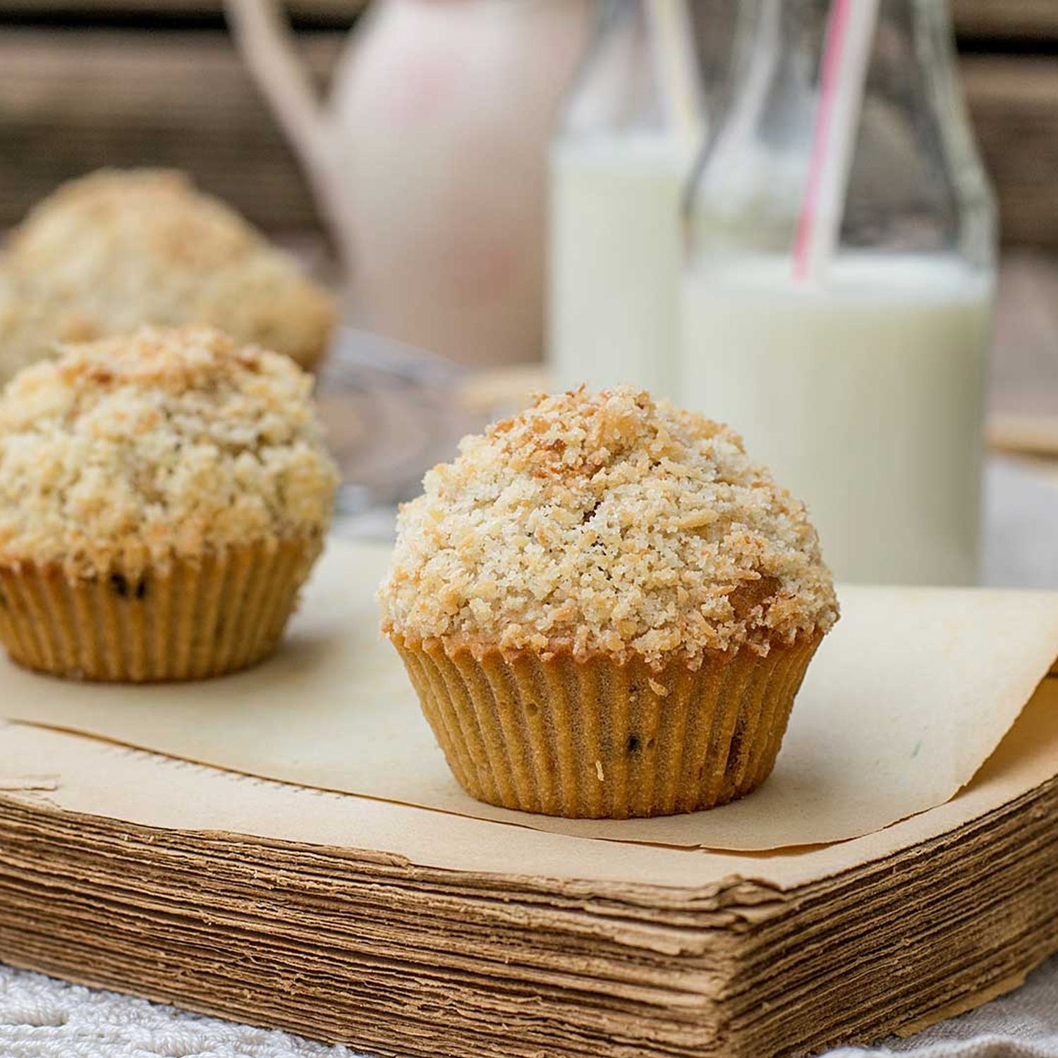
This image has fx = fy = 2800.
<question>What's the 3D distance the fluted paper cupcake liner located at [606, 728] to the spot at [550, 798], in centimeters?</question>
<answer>1.5 cm</answer>
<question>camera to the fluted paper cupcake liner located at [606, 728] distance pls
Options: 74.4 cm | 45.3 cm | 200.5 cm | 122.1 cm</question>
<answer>45.3 cm</answer>
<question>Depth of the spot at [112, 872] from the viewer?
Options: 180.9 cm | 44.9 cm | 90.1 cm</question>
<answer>44.9 cm</answer>
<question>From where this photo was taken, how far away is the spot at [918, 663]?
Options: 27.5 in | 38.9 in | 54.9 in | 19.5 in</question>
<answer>19.5 in</answer>
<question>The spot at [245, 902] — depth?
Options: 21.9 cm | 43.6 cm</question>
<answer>43.6 cm</answer>
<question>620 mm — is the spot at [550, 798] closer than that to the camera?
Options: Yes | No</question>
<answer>Yes</answer>
